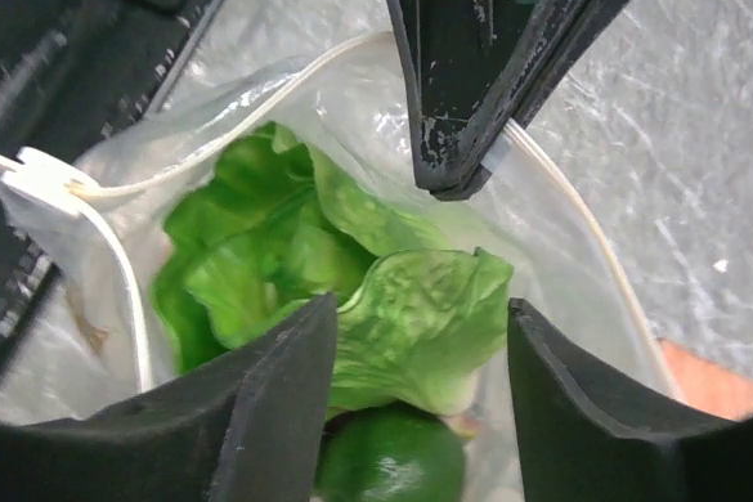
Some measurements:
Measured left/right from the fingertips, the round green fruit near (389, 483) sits 1.5 centimeters left.
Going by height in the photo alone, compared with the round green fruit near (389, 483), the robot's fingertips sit higher.
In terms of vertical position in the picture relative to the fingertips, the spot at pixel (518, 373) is further down.
